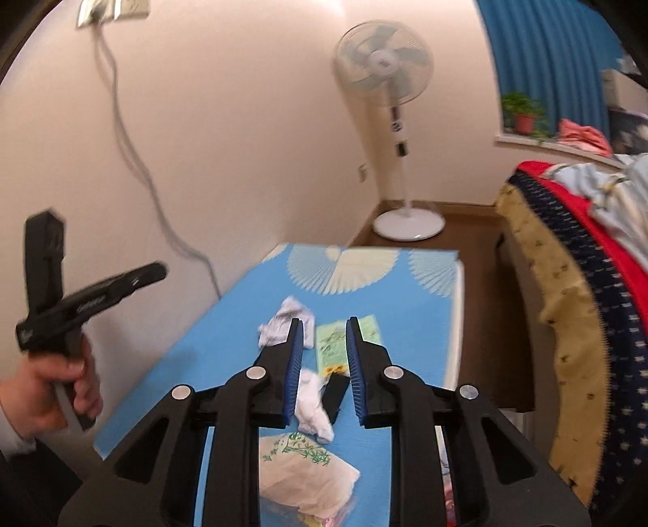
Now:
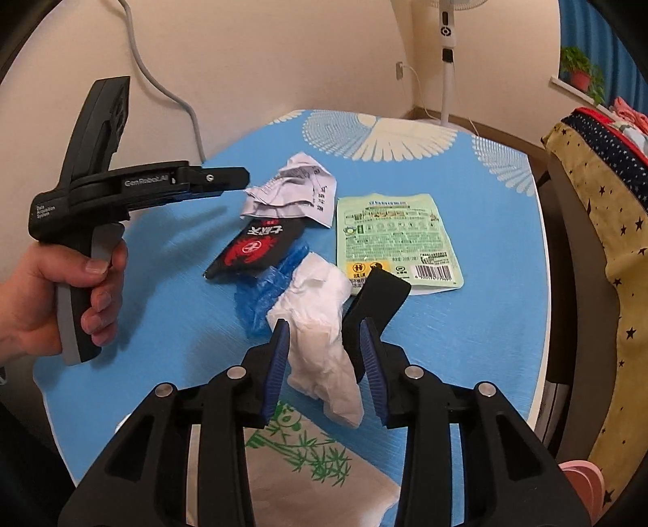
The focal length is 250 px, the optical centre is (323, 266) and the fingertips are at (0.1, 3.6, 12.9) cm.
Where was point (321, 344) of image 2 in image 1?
[311, 407]
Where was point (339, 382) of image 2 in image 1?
[321, 422]
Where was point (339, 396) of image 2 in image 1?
[322, 428]
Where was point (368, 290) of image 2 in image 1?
[332, 383]
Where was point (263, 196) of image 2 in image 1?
[270, 333]
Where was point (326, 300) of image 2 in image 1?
[311, 390]
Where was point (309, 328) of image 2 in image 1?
[304, 401]
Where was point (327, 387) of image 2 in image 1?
[315, 425]
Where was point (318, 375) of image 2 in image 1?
[311, 420]
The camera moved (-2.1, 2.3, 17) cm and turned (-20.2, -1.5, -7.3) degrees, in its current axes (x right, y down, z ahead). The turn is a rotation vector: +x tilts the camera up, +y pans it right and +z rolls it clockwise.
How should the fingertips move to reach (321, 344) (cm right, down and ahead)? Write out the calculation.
In image 1: (311, 407)
Lens distortion: too large to triangulate
Depth by eye: about 12.4 cm
Right of the camera = (x - centre x) * depth / focal length = (321 - 323) * 12.4 / 250 = -0.1 cm
Down from the camera = (y - centre y) * depth / focal length = (344 - 266) * 12.4 / 250 = 3.9 cm
From the fingertips = (right, down, depth) - fingertips = (-0.1, 3.9, 12.4) - (0.1, 3.6, 12.9) = (-0.2, 0.3, -0.5) cm
Between the fingers? yes
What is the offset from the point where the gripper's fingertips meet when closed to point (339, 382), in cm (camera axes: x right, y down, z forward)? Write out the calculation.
In image 1: (321, 422)
Lens distortion: too large to triangulate
Depth by eye: about 11.5 cm
Right of the camera: about 0.8 cm
Down from the camera: about 5.8 cm
From the fingertips = (right, down, depth) - fingertips = (0.8, 5.8, 11.5) - (0.1, 3.6, 12.9) = (0.7, 2.2, -1.4) cm
Between the fingers? maybe
